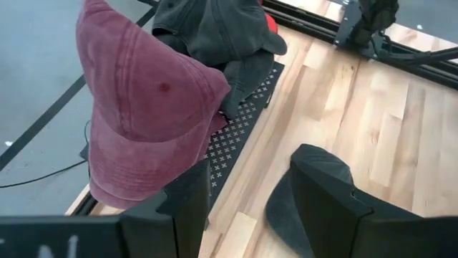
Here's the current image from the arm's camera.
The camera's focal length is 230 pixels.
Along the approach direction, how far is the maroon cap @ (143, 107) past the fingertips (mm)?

105 mm

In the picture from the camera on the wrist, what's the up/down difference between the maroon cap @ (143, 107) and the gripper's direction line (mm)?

4 mm up

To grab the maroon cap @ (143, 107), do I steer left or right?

left

